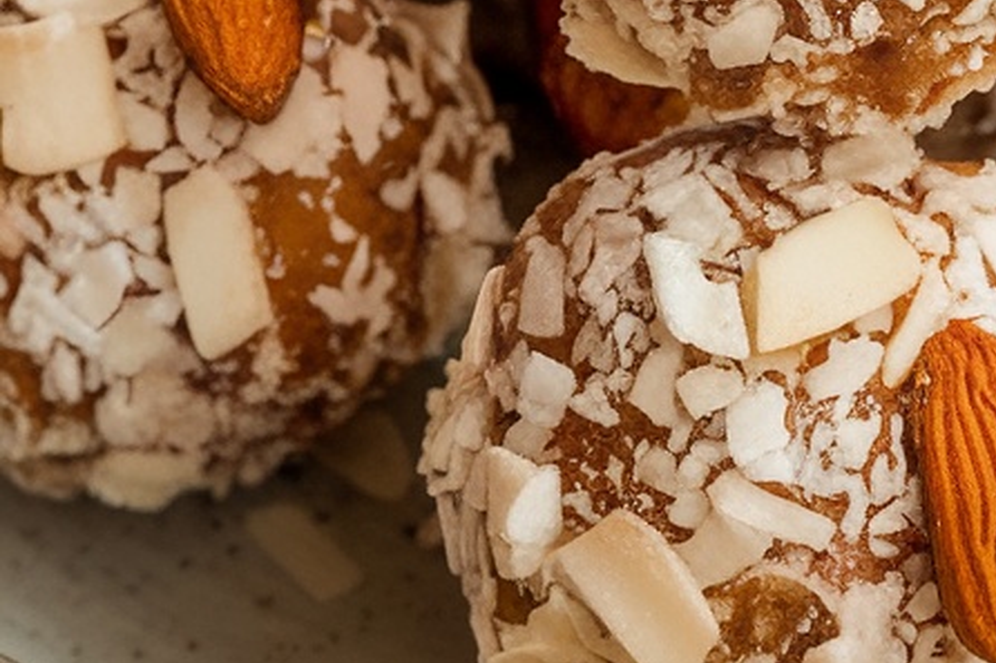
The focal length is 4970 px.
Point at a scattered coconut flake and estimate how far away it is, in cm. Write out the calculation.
Pixel: (215, 262)
Edge pixels: (197, 166), (226, 356)
Span in the image = √((226 − 197)² + (356 − 166)²) = 192 px
Physical span ≈ 1.2 cm
Depth = focal length × physical span ÷ span in the image = 4970 × 1.2 ÷ 192 = 31.1 cm
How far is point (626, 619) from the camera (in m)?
0.29
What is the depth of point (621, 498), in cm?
29.2
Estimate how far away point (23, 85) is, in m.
0.31
